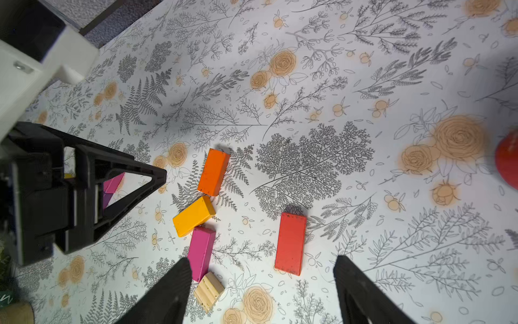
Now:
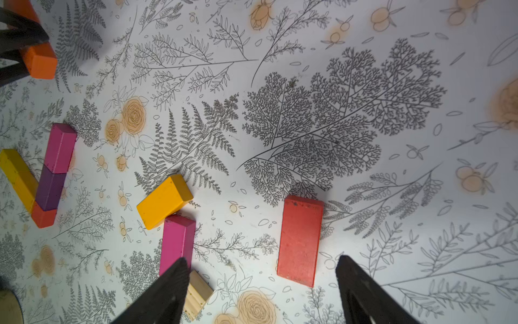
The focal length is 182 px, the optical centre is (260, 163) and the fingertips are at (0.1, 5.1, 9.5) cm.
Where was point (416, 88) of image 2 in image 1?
[358, 148]
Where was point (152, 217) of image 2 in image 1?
[184, 227]
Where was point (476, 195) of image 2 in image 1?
[396, 212]
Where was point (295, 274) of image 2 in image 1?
[287, 271]
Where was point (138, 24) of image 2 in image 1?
[190, 97]
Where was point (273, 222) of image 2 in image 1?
[273, 231]
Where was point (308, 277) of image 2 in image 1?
[296, 272]
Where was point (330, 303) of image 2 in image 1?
[312, 292]
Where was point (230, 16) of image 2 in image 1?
[251, 99]
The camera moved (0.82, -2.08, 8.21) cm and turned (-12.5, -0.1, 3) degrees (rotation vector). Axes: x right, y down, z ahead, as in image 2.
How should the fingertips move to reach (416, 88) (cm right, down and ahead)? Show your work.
In image 1: (358, 148)
Lens distortion: small
With the camera's turn undone = (358, 148) rotated by (12.5, 0.1, -3) degrees = (361, 101)
Shift in x = 361 - 416 = -55 px
Pixels from centre = 361 - 260 = 101 px
Depth = (focal length * move right - pixels from centre * move ahead) / shift = (182 * 0.82 - 101 * 8.21) / (-55) = (149.24 - 829.21) / (-55) = -679.97 / (-55) = 12.4 cm
Right of the camera: about 10.6 cm
Down from the camera: about -4.8 cm
From the fingertips = (right, down, depth) - fingertips = (10.6, -4.8, 12.4) - (0.1, 5.1, 9.5) = (10.5, -9.9, 2.9) cm
Between the fingers? no
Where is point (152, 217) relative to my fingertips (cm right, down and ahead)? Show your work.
In image 1: (184, 227)
Lens distortion: small
With the camera's turn undone = (184, 227) rotated by (12.5, 0.1, -3) degrees = (191, 189)
Shift in x = 191 - 152 = 39 px
Pixels from centre = 191 - 260 = -69 px
Depth = (focal length * move right - pixels from centre * move ahead) / shift = (182 * 0.82 - (-69) * 8.21) / 39 = (149.24 - (-566.49)) / 39 = 715.73 / 39 = 18.4 cm
Right of the camera: about -11.0 cm
Down from the camera: about 5.1 cm
From the fingertips = (right, down, depth) - fingertips = (-11.0, 5.1, 18.4) - (0.1, 5.1, 9.5) = (-11.1, 0.0, 8.9) cm
Between the fingers? no
